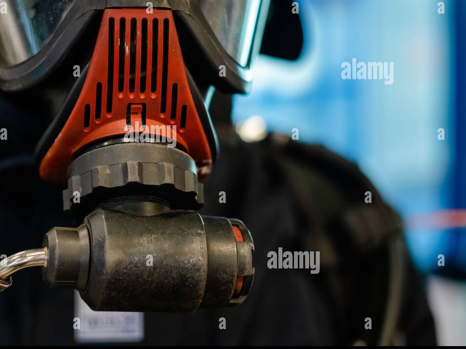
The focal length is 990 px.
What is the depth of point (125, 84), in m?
0.453
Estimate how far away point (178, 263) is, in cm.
42.9
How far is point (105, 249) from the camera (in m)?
0.423
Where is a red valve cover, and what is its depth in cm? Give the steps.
Pixel: (131, 91)
Edge pixels: (65, 183), (173, 20)
Span in pixels = √((173 − 65)² + (183 − 20)²) = 196 px
Real span ≈ 9.0 cm
Distance = focal length × real span / span in pixels = 990 × 9.0 / 196 = 45.5 cm
